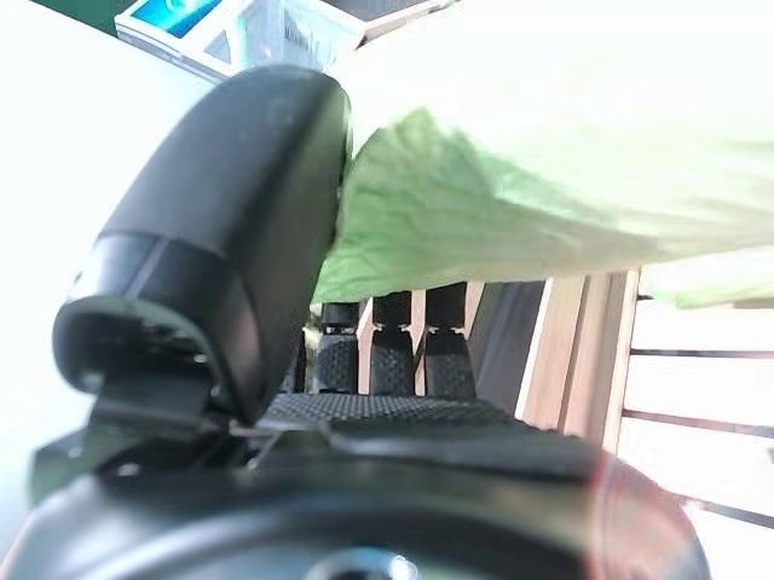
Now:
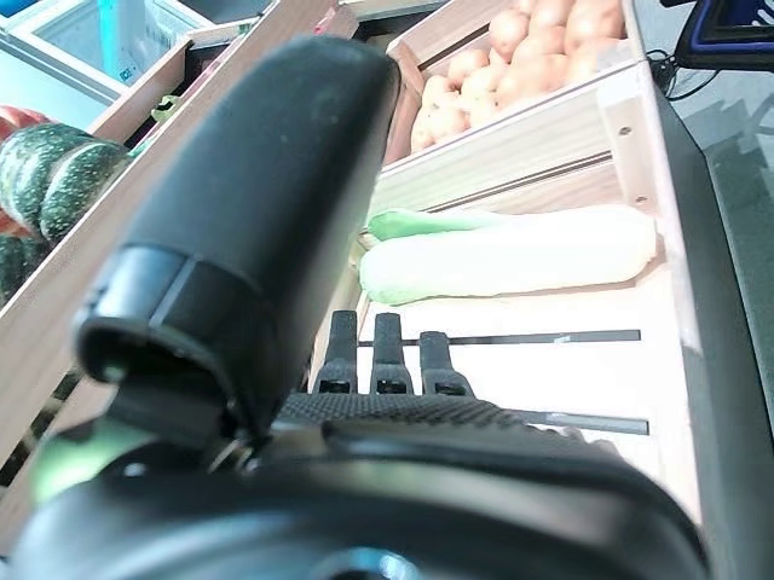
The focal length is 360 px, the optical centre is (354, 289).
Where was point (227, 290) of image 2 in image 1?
on the gripper
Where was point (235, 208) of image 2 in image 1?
moved
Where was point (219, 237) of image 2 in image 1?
moved
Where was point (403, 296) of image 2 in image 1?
[701, 298]
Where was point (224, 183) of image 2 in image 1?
moved
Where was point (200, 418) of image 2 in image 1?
on the gripper
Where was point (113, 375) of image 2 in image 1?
on the gripper
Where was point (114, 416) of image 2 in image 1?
on the gripper
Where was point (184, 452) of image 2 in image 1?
on the gripper
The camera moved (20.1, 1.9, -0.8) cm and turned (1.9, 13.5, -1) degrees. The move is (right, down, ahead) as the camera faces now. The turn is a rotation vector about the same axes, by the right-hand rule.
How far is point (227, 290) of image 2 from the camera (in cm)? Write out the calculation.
Match in image 1: it moves with the camera, so can't triangulate
Estimated depth ≈ 5.4 cm
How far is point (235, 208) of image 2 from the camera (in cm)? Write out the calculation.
Match in image 1: it moved, so can't triangulate
Estimated depth ≈ 5.8 cm
